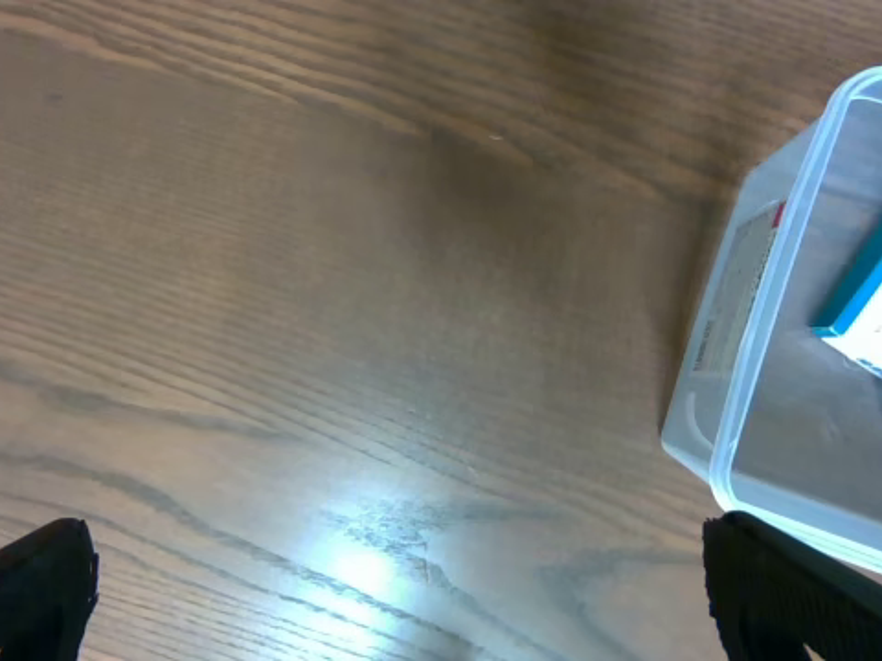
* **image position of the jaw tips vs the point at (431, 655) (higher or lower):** Higher.
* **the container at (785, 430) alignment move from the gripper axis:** 8 in to the right, then 5 in down.
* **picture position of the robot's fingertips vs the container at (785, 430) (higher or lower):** Lower.
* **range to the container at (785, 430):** 13 in.
